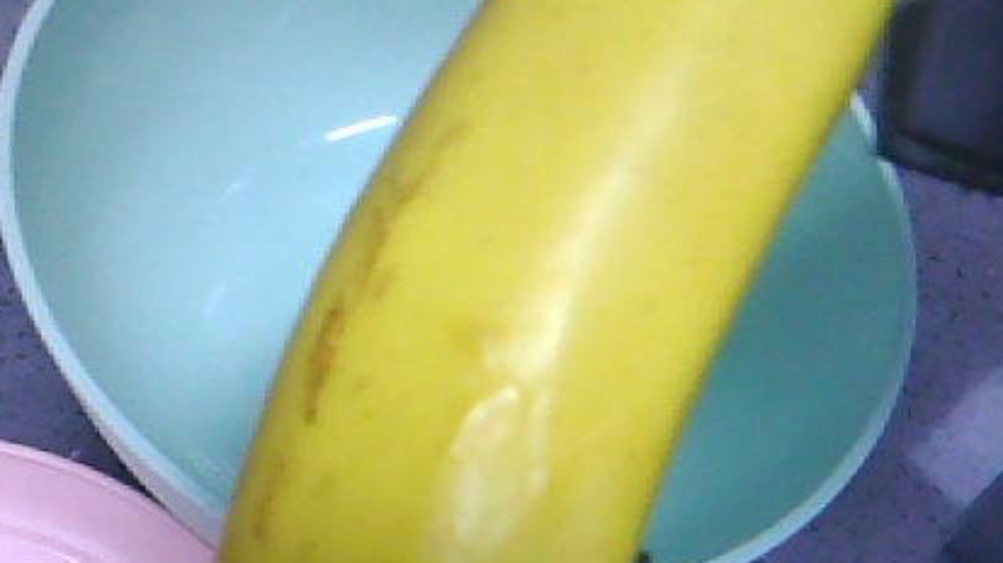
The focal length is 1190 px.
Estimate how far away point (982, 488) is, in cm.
35.9
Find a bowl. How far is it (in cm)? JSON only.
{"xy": [224, 57], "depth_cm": 31.6}
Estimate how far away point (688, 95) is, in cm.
10.5
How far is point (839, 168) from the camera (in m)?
0.286
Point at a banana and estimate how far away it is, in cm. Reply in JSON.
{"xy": [542, 263], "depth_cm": 10.1}
